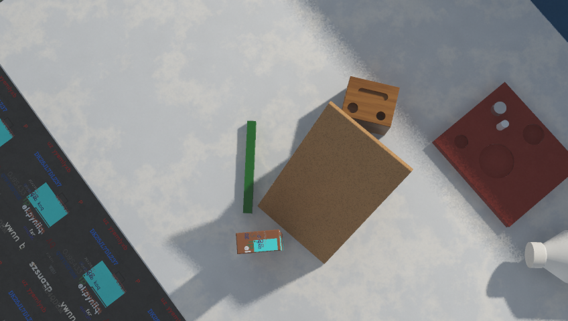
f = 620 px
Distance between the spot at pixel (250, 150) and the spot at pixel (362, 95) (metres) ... 0.153 m
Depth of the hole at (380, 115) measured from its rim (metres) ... 0.016 m
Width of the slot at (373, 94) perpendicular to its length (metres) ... 0.009 m
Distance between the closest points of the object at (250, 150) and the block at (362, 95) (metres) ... 0.103 m
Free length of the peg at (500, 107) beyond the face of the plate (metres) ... 0.012 m
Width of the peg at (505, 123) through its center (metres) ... 0.009 m
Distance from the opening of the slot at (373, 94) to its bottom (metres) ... 0.004 m
